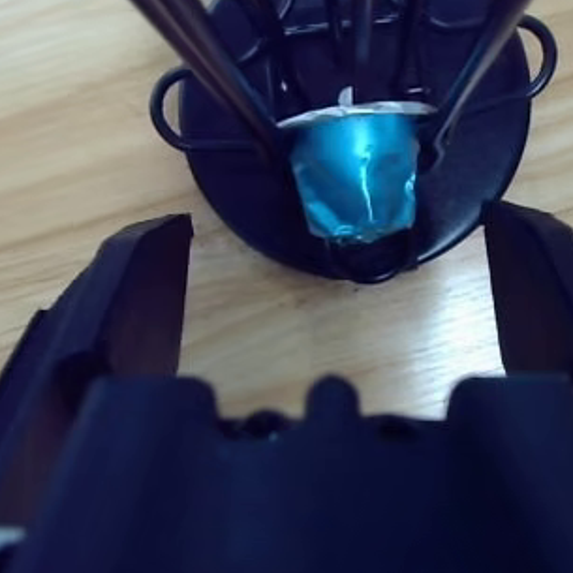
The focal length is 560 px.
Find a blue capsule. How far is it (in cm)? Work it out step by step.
Position in the image: (356, 175)
Endpoints: (336, 243), (356, 103)
Size in pixels = √((356 - 336)² + (243 - 103)²) = 141 px
Real size ≈ 3.0 cm
Depth = focal length × real size / size in pixels = 560 × 3.0 / 141 = 11.9 cm
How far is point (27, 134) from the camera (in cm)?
18.8
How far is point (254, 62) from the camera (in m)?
0.174
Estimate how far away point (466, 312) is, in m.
0.179
